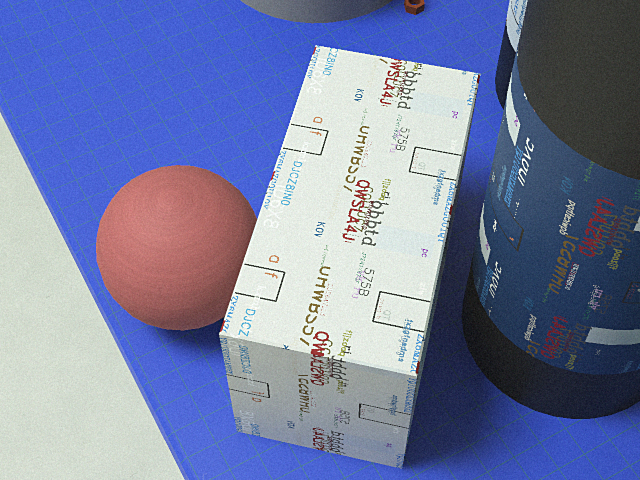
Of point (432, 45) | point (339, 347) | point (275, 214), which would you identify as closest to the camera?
point (339, 347)

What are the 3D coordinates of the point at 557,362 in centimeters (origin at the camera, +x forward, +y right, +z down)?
(38.0, 8.7, 4.5)

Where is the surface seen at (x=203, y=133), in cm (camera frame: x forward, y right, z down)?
(49.7, -5.6, -5.1)

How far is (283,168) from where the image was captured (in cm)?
38.1

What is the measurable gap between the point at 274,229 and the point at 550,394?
0.418 feet

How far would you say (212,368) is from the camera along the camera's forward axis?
42.8 centimetres

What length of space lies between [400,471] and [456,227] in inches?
4.65

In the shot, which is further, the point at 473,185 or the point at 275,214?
the point at 473,185

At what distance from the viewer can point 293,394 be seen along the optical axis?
1.212 ft

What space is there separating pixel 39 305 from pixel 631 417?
104.9 cm

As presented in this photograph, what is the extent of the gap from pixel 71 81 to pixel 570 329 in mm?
284

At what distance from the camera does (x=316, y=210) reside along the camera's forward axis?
0.371 m

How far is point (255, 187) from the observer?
1.570 feet

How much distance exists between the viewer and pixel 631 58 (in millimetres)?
255

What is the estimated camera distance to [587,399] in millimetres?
399

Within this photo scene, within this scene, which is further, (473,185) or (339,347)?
(473,185)

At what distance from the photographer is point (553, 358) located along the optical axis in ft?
1.242
